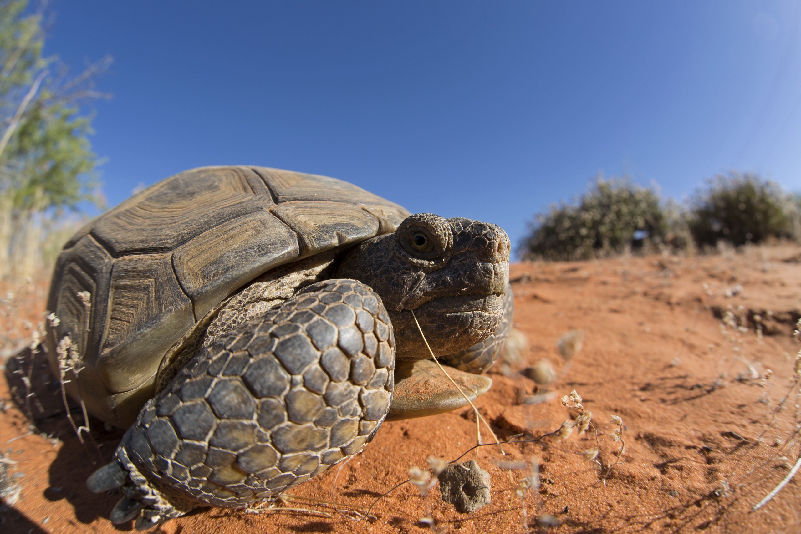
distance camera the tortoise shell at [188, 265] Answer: about 22.1 centimeters
